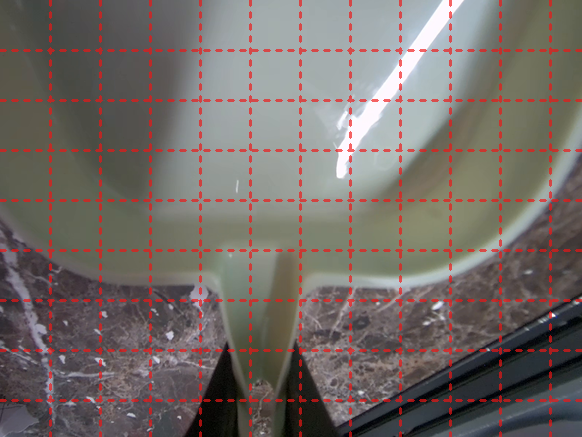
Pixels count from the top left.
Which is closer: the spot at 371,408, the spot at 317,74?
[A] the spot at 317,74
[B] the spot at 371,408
[A]
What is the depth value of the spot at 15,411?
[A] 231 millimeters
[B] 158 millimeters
[B]
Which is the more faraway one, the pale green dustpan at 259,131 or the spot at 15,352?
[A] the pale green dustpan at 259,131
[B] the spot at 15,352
[B]
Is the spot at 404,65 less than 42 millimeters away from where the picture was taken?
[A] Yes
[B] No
[B]
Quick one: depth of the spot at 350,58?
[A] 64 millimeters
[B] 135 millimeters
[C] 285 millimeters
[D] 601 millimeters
[A]
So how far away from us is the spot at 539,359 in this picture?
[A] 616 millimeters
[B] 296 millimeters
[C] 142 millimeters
[C]
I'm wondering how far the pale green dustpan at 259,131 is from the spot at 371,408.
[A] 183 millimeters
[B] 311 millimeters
[A]
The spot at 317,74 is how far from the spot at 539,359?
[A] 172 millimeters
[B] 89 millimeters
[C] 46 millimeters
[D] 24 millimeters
[A]
